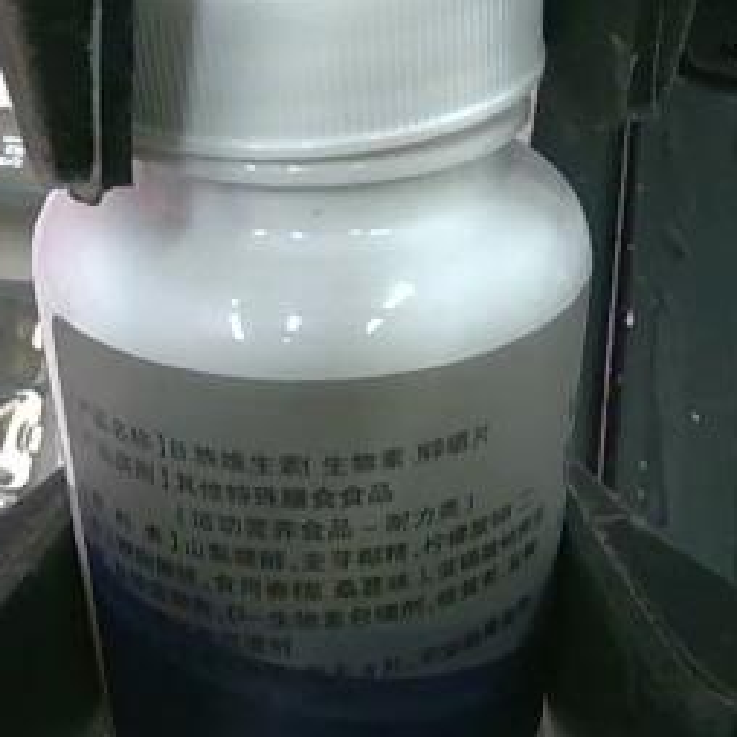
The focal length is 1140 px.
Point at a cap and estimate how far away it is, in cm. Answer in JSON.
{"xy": [335, 10], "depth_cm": 7.5}
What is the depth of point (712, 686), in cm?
7.4
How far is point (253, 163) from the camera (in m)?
0.080
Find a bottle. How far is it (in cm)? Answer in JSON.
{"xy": [317, 329], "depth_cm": 8.4}
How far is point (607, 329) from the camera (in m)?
0.366
